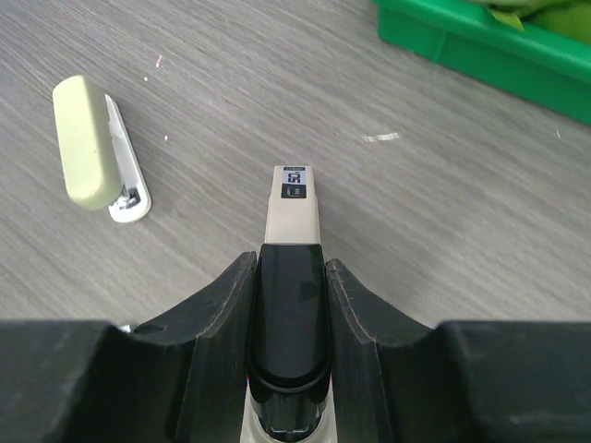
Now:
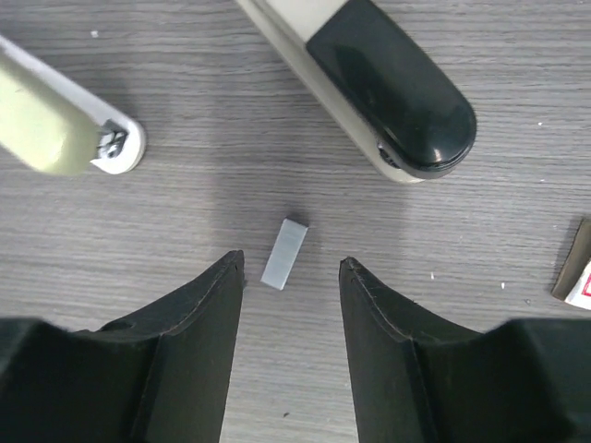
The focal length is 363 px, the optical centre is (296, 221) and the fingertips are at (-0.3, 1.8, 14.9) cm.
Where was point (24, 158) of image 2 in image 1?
[66, 187]
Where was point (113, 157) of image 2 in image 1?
[121, 210]
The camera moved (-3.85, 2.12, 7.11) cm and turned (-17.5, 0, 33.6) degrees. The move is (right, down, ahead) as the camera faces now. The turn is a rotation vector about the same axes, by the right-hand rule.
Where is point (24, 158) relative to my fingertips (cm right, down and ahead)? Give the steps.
In image 1: (66, 187)
Lens distortion: small
Corrected for the turn = (66, 187) rotated by (17.5, 0, -33.6) degrees = (50, 216)
Parallax in y = 216 − 158 = 58 px
Pixels from centre = 216 − 221 = -5 px
Depth = (focal length × move down − pixels from centre × move ahead) ÷ parallax = (363 × 2.12 − (-5) × 7.11) ÷ 58 = (769.56 − (-35.55)) ÷ 58 = 805.11 ÷ 58 = 13.9 cm
Right of the camera ≈ -10.6 cm
Down from the camera ≈ -2.4 cm
From the fingertips = (right, down, depth) − fingertips = (-10.6, -2.4, 13.9) − (-0.3, 1.8, 14.9) = (-10.3, -4.2, -1.0) cm
Would the fingertips close on that exact spot? no
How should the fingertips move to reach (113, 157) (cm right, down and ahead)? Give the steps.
In image 1: (121, 210)
Lens distortion: small
Corrected for the turn = (121, 210) rotated by (17.5, 0, -33.6) degrees = (110, 204)
Parallax in y = 204 − 157 = 47 px
Pixels from centre = 204 − 221 = -17 px
Depth = (focal length × move down − pixels from centre × move ahead) ÷ parallax = (363 × 2.12 − (-17) × 7.11) ÷ 47 = (769.56 − (-120.87)) ÷ 47 = 890.43 ÷ 47 = 18.9 cm
Right of the camera = (x − centre x) × depth ÷ focal length = (113 − 296) × 18.9 ÷ 363 = -9.5 cm
Down from the camera = (y − centre y) × depth ÷ focal length = (157 − 221) × 18.9 ÷ 363 = -3.3 cm
From the fingertips = (right, down, depth) − fingertips = (-9.5, -3.3, 18.9) − (-0.3, 1.8, 14.9) = (-9.2, -5.1, 4.0) cm
Would the fingertips close on that exact spot? no
